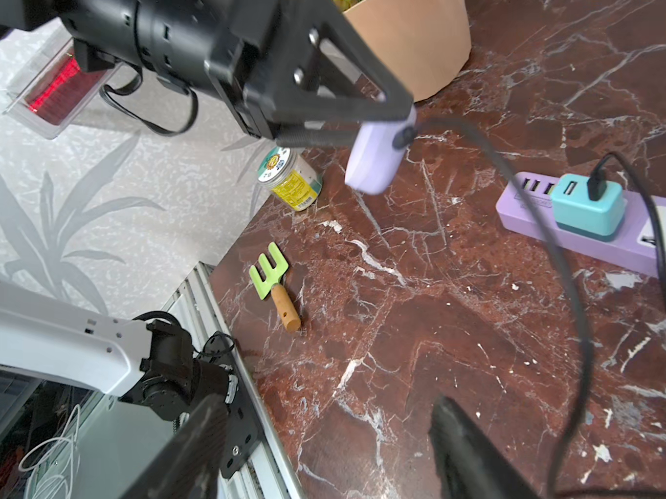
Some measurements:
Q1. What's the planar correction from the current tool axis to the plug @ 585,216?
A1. right 198 mm and down 22 mm

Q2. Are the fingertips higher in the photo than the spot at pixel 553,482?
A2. yes

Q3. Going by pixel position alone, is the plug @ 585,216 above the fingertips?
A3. yes

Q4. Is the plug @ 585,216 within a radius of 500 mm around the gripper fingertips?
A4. yes

